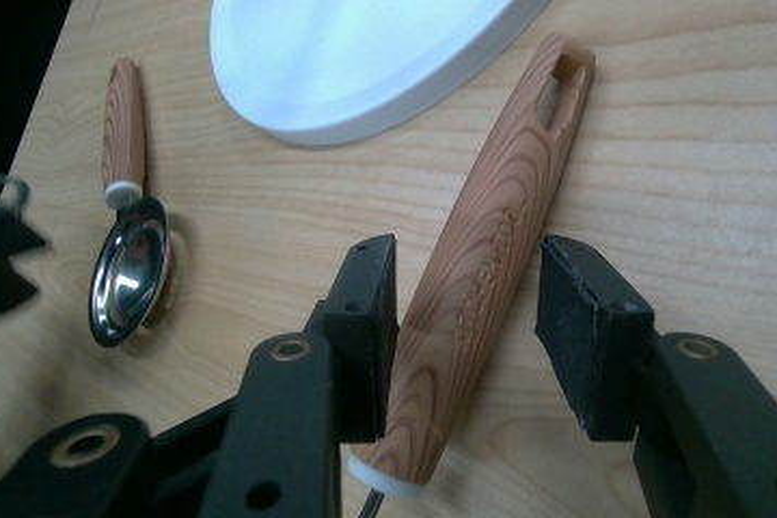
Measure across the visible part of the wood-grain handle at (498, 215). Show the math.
Real size ~ 11.6 cm
Opposite edges: (386, 483), (570, 43)
Size in pixels = sqrt((570 - 386)**2 + (483 - 43)**2) = 477 px
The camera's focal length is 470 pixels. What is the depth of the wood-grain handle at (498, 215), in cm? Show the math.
Depth = focal length * real size / size in pixels = 470 * 11.6 / 477 = 11.4 cm
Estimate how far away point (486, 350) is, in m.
0.118
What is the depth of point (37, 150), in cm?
38.3
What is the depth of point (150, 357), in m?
0.217
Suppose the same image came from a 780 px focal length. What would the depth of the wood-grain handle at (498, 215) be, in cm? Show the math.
Depth = focal length * real size / size in pixels = 780 * 11.6 / 477 = 19.0 cm
